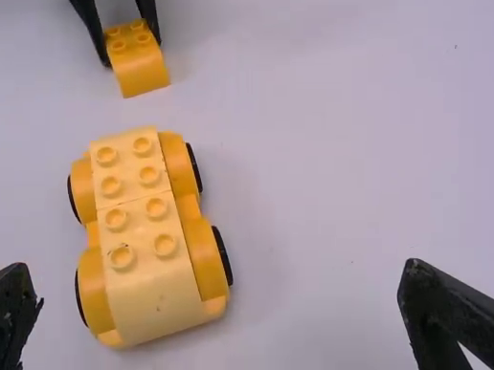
From the hand's current position, the yellow block @ [133, 50] is to the left.
Along the gripper's pointing direction, the yellow block @ [133, 50] lies ahead of the fingertips by 6.7 inches.
The black-edged wheel @ [214, 228] lies ahead of the gripper tips, along the gripper axis, by 2.3 inches.
